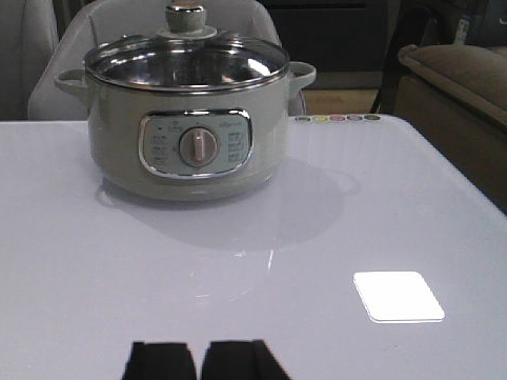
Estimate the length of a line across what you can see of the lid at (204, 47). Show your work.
Real size ≈ 21.9 cm
Edges: (99, 47), (279, 47)
Apparent size = 279 - 99 = 180 px
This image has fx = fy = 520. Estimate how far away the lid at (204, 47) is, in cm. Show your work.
Distance = focal length * real size / apparent size = 520 * 21.9 / 180 = 63.3 cm
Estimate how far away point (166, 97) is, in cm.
52.1
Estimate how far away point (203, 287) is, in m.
0.47
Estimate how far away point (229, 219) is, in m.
0.58
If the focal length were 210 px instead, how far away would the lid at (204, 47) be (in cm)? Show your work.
Distance = focal length * real size / apparent size = 210 * 21.9 / 180 = 25.6 cm
